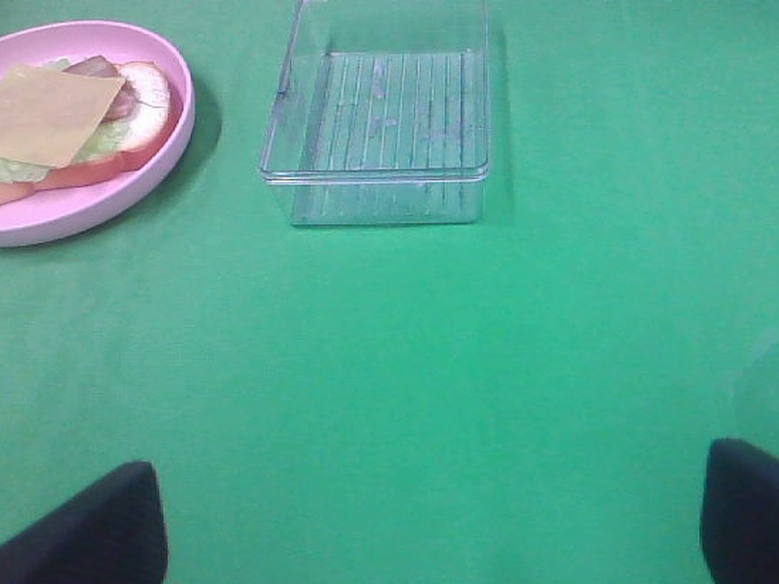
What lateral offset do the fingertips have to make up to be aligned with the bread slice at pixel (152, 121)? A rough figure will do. Around 17 centimeters to the left.
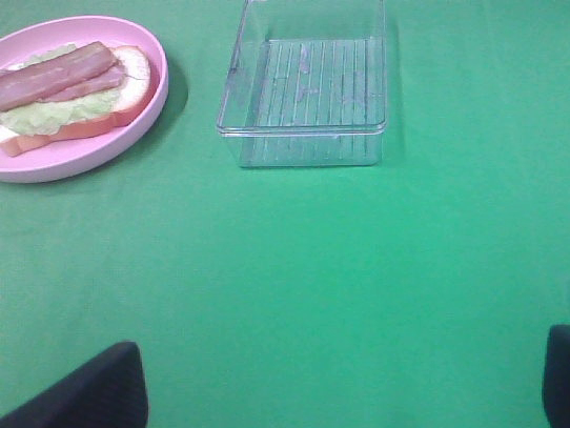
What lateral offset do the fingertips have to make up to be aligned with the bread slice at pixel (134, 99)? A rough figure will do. Around 17 centimeters to the left.
